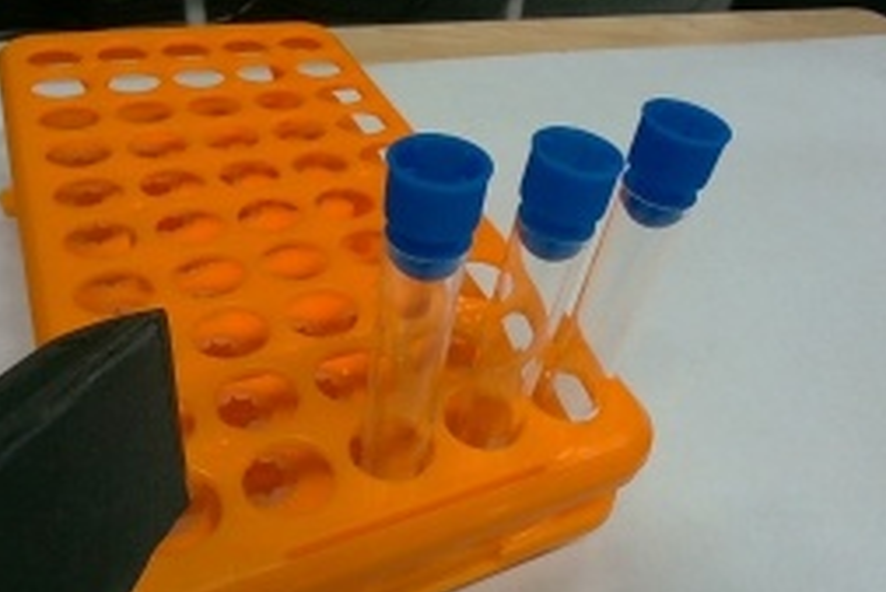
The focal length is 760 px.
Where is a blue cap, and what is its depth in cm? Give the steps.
Location: (439, 166)
Endpoints: (439, 134), (439, 278)
Span in pixels = 278 - 134 = 144 px
Physical span ≈ 2.2 cm
Distance from the camera = focal length × physical span / span in pixels = 760 × 2.2 / 144 = 11.6 cm
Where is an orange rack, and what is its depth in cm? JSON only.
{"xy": [197, 138], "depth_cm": 24.4}
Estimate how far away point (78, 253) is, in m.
0.200
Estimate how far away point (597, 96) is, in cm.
42.4
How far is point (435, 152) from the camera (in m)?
0.117
